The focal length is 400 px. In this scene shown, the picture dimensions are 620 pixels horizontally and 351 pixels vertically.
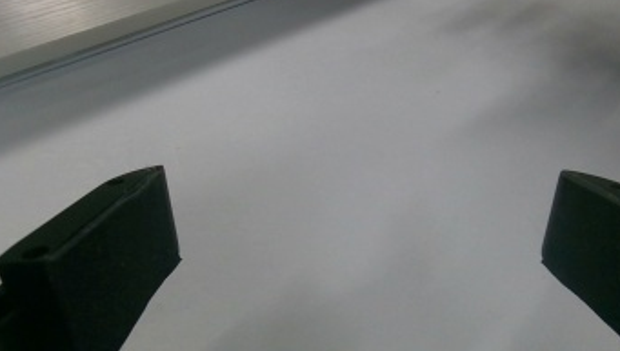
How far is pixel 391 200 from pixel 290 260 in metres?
0.052

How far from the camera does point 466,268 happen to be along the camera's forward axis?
14.8 cm

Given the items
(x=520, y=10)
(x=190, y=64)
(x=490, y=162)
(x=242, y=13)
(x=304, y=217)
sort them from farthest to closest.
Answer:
(x=520, y=10), (x=242, y=13), (x=190, y=64), (x=490, y=162), (x=304, y=217)

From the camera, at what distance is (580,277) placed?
0.081 metres

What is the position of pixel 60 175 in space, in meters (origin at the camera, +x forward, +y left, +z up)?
(0.168, 0.103, 0.000)

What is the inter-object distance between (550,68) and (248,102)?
0.607 ft

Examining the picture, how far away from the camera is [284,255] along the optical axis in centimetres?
14.9

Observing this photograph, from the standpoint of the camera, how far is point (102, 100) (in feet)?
0.652

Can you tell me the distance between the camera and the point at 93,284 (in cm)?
6.6

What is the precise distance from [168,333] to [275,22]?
0.192 m

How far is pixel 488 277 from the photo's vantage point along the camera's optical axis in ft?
0.478

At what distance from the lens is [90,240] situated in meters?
0.067

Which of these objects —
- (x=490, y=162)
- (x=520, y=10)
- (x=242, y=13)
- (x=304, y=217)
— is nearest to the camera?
(x=304, y=217)

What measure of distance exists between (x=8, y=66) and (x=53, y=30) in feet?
0.094

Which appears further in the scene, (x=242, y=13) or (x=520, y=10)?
(x=520, y=10)

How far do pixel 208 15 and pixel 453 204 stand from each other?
0.603 ft

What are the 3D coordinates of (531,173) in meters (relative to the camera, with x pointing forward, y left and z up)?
(0.182, -0.106, 0.001)

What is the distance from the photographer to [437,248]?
0.503ft

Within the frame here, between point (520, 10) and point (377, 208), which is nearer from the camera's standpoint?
point (377, 208)

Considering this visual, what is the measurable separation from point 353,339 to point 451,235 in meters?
0.060

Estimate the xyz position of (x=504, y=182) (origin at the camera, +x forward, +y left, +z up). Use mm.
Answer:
(177, -90, -3)

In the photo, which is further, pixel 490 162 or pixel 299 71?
pixel 299 71

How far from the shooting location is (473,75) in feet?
0.750
